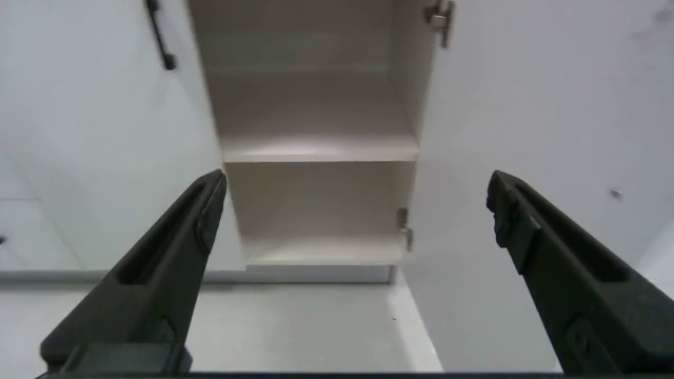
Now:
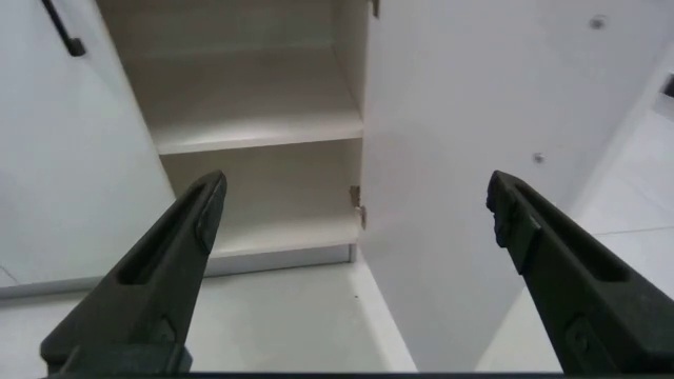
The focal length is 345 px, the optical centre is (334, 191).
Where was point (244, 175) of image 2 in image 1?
[293, 188]
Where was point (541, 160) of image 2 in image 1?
[618, 195]
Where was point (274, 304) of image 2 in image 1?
[311, 317]
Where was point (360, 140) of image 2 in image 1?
[414, 164]
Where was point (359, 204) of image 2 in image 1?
[406, 226]
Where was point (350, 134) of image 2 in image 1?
[404, 157]
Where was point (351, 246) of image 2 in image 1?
[392, 268]
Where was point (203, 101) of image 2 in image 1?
[266, 116]
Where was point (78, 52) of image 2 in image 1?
[170, 66]
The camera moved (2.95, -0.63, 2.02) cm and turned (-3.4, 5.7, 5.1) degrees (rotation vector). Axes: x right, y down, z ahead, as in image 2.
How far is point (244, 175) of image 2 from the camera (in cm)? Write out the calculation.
In image 1: (293, 188)
Lens distortion: small
With the camera's turn undone = (293, 188) rotated by (3.4, -5.7, -5.1) degrees = (257, 173)
Shift in x = 257 - 244 = 13 px
Pixels from centre = 257 - 334 = -77 px
Depth = (focal length * move right - pixels from centre * move ahead) / shift = (345 * 2.95 - (-77) * 2.02) / 13 = (1017.75 - (-155.54)) / 13 = 1173.29 / 13 = 90.3 cm
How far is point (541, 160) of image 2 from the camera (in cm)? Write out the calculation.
In image 1: (618, 195)
Lens distortion: small
With the camera's turn undone = (618, 195) rotated by (3.4, -5.7, -5.1) degrees = (564, 153)
Shift in x = 564 - 541 = 23 px
Pixels from centre = 564 - 334 = 230 px
Depth = (focal length * move right - pixels from centre * move ahead) / shift = (345 * 2.95 - 230 * 2.02) / 23 = (1017.75 - 464.6) / 23 = 553.15 / 23 = 24.1 cm
